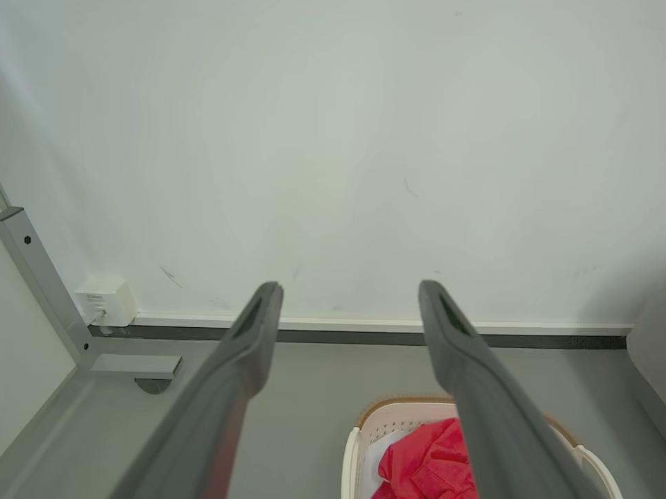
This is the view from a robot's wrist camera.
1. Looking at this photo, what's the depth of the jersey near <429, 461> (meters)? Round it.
0.40m
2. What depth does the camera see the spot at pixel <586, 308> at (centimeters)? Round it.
68cm
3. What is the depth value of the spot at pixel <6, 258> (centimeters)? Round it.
50cm
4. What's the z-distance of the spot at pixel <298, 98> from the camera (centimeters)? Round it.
53cm
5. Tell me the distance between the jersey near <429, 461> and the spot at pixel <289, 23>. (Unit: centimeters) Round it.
61cm
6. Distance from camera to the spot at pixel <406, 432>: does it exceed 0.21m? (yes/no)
Yes
